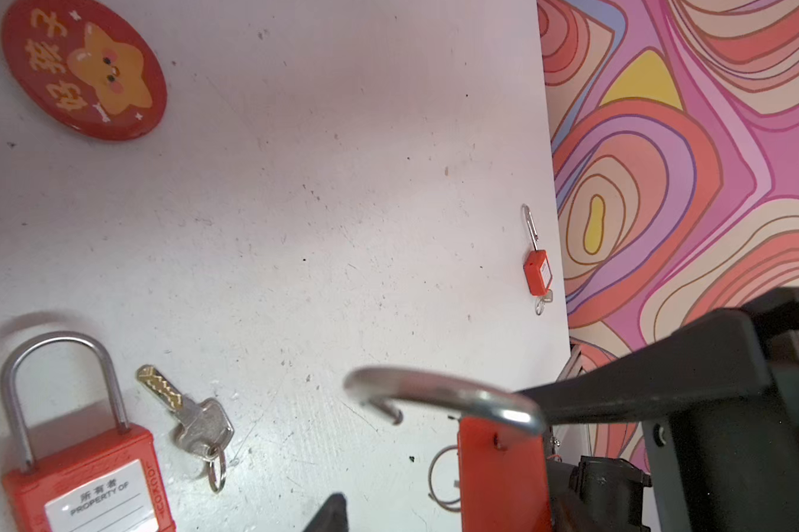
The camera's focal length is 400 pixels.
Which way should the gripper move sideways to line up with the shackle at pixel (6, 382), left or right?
Left
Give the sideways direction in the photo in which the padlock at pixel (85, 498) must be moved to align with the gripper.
Right
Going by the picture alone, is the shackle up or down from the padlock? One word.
Up
